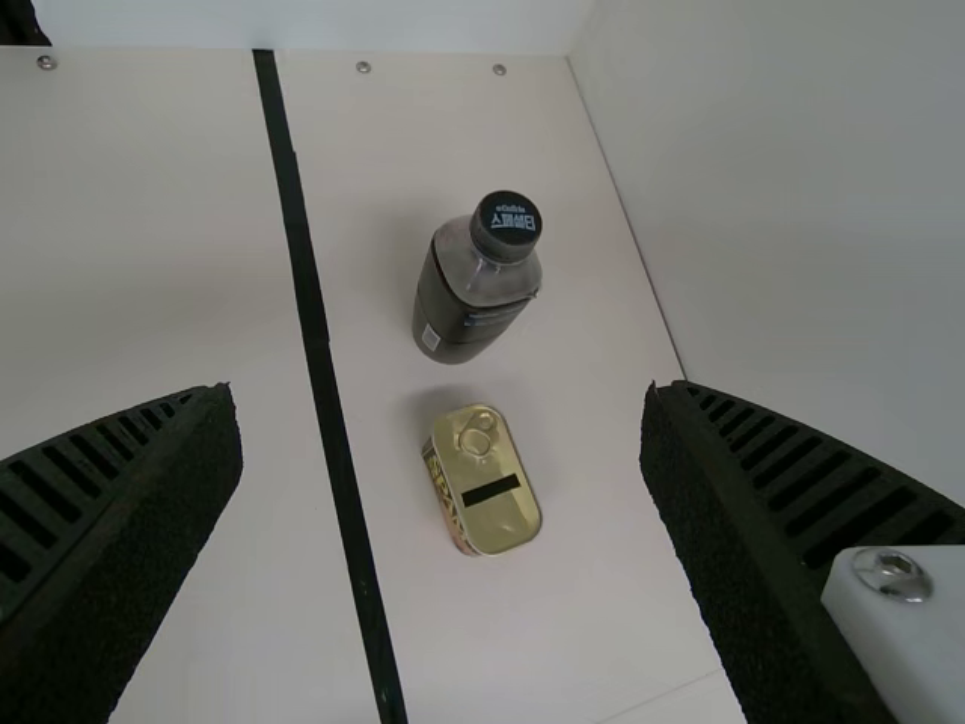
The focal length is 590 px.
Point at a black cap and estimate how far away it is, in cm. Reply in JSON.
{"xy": [507, 222], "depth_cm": 33.8}
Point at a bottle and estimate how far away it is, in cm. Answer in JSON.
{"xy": [480, 278], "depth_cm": 35.8}
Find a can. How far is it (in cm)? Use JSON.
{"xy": [490, 509], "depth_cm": 39.9}
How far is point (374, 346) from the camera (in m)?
0.465
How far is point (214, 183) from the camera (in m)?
0.477
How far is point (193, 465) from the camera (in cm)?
9.6
